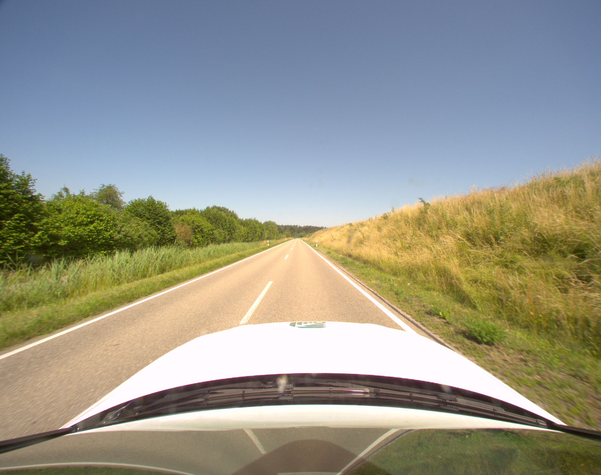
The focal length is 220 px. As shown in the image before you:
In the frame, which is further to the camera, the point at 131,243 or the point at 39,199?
the point at 131,243

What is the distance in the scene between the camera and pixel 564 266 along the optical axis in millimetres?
4586

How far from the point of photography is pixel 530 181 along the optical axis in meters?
10.9

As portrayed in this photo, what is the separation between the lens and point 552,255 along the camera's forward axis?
5.85 m

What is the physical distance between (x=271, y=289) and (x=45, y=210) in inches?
513

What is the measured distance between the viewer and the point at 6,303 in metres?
5.17

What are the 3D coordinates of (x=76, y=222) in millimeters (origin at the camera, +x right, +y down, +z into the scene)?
(-12753, -743, 12542)

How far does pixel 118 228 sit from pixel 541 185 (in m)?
22.5

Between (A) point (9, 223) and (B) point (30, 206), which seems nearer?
(A) point (9, 223)

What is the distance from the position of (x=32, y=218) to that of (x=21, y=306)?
8.34m

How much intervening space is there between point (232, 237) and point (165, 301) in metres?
36.6

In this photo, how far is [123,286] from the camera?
753 cm

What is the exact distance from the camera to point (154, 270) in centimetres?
1004

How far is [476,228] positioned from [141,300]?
11.8 metres

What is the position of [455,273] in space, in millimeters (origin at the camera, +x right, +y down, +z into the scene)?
(4050, 976, 6033)

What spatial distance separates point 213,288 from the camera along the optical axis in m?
6.93

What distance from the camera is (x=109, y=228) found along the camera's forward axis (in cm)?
1424

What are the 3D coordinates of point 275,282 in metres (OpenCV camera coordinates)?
(-0.99, 1.56, 7.74)

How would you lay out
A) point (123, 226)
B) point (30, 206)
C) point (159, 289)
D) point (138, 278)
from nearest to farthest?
point (159, 289) < point (138, 278) < point (30, 206) < point (123, 226)

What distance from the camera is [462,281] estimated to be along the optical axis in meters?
5.67

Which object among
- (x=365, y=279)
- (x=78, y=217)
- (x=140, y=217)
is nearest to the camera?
(x=365, y=279)

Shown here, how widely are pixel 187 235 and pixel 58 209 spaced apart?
12.8m
